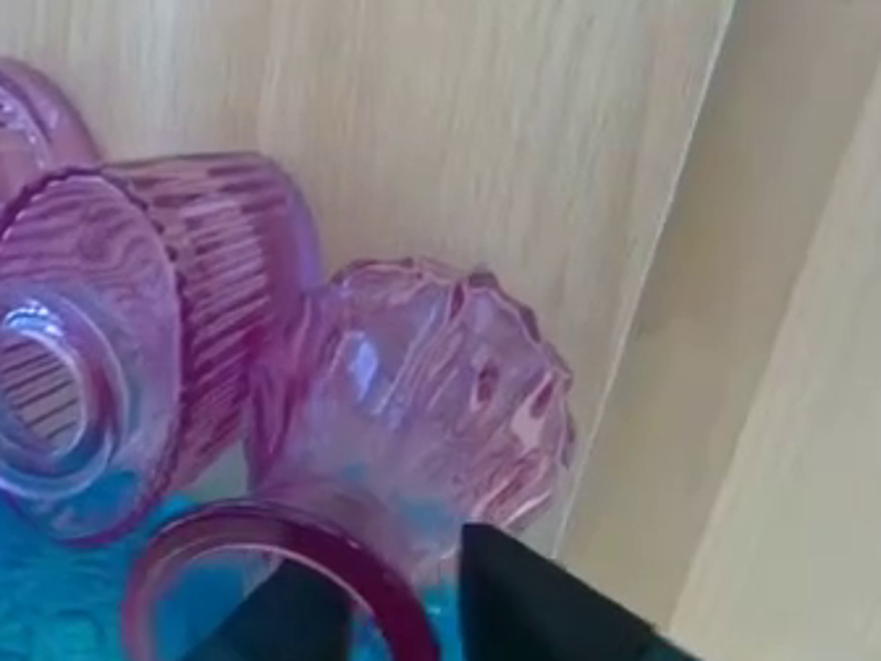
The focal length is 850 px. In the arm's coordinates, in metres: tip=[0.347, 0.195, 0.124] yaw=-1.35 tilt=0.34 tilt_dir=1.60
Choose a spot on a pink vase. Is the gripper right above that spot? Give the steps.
Pink vase: at (148, 268)
Where the gripper would land: (425, 518)
Error right in the image ≈ -0.046 m
Error up in the image ≈ 0.033 m
Image right, in the arm's axes = (cos(yaw), sin(yaw)) = (cos(-1.35), sin(-1.35)) = (0.219, -0.976)
Image up, in the arm's axes = (-sin(yaw), cos(yaw)) = (0.976, 0.219)
Move = error right × image right + error up × image up = -0.046 × (0.219, -0.976) + 0.033 × (0.976, 0.219) = (0.022, 0.052) m
Goal = tip + move = (0.347, 0.195) + (0.022, 0.052) = (0.369, 0.247) m
Distance to move = √(0.022² + 0.052²) = 0.056 m
Lined up (within 0.02 m)? 0.056 ≥ 0.02, so no
